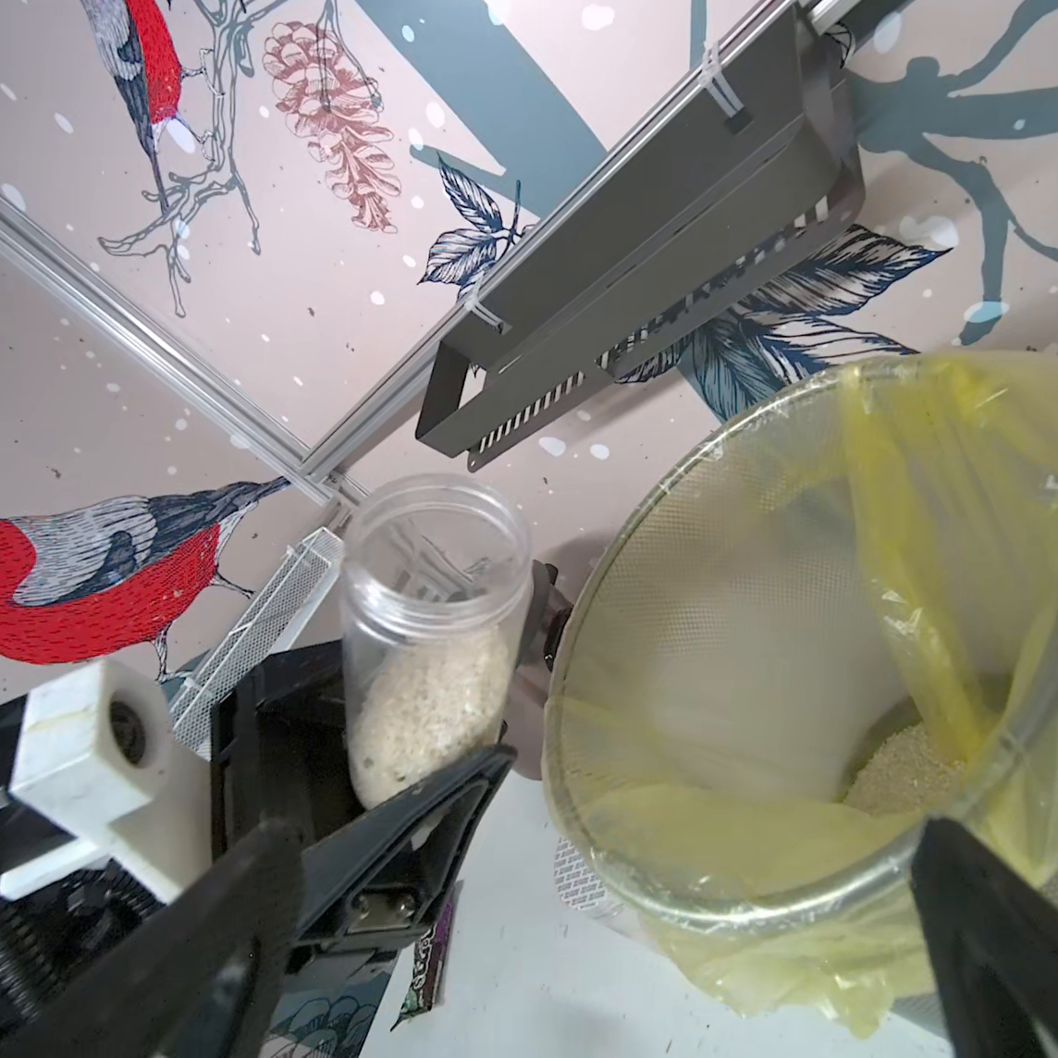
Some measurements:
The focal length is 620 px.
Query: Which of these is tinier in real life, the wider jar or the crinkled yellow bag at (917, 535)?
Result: wider jar
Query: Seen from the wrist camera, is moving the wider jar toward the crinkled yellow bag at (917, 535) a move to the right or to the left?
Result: right
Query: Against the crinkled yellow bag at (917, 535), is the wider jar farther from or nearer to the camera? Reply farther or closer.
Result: closer
